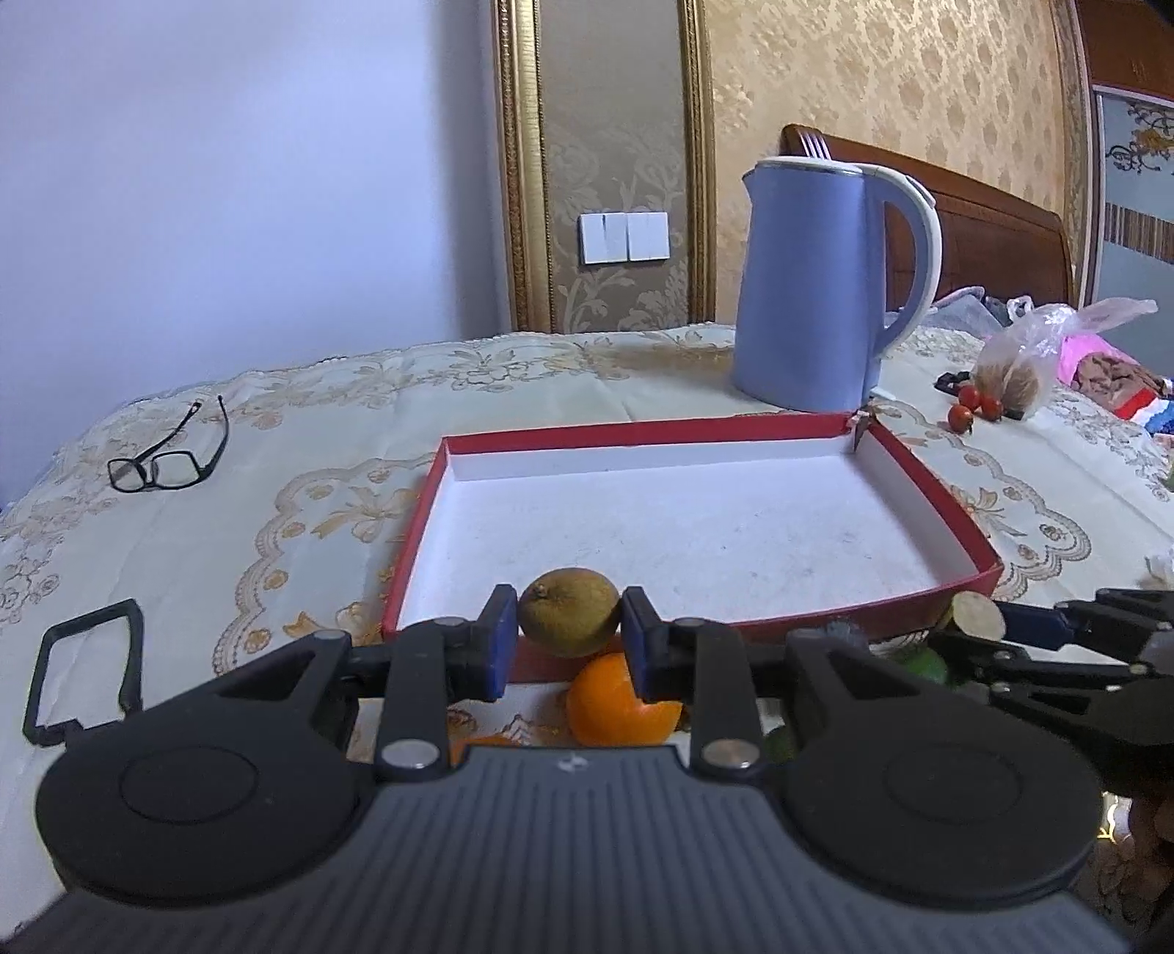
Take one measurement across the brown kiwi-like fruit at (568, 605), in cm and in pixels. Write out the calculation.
Physical span ~ 2.5 cm
Edge pixels: (563, 658), (572, 567)
Span in the image = sqrt((572 - 563)**2 + (658 - 567)**2) = 91 px
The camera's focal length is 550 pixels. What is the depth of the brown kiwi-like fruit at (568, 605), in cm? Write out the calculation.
Distance from the camera = focal length * physical span / span in the image = 550 * 2.5 / 91 = 15.1 cm
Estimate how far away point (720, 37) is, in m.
0.828
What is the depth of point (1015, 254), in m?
1.270
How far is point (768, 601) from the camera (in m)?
0.264
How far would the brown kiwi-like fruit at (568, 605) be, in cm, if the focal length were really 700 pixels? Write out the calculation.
Distance from the camera = focal length * physical span / span in the image = 700 * 2.5 / 91 = 19.2 cm
